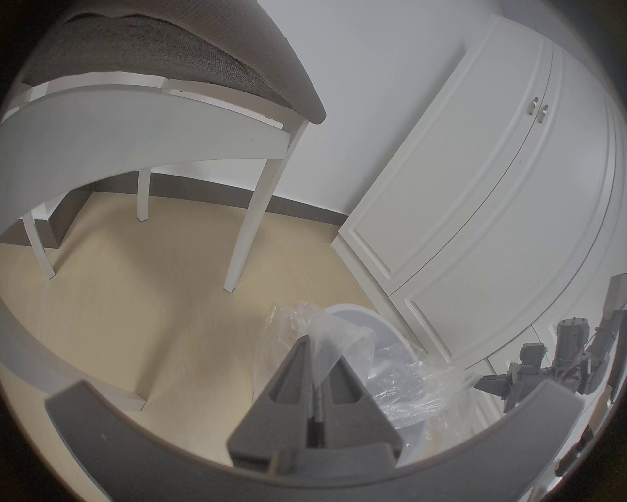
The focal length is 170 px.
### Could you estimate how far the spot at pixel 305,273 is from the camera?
About 62.2 centimeters

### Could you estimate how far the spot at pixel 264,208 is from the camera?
About 29.3 centimeters

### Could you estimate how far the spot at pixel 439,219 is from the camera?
About 49.9 centimeters

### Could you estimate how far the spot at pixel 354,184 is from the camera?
About 92.9 centimeters

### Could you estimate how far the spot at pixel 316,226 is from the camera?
About 96.6 centimeters

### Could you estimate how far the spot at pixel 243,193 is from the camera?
About 66.1 centimeters

